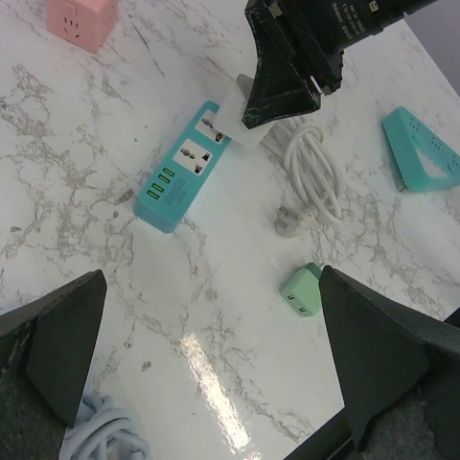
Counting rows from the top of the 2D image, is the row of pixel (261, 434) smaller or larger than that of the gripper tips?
larger
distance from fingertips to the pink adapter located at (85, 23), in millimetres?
about 377 millimetres
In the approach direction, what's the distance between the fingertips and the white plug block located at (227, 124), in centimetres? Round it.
about 25 centimetres
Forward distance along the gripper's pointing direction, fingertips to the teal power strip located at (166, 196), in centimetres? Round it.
about 18 centimetres
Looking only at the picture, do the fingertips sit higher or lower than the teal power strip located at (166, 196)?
lower
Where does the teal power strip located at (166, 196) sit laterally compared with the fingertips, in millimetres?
46 millimetres left
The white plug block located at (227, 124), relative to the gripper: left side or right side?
right
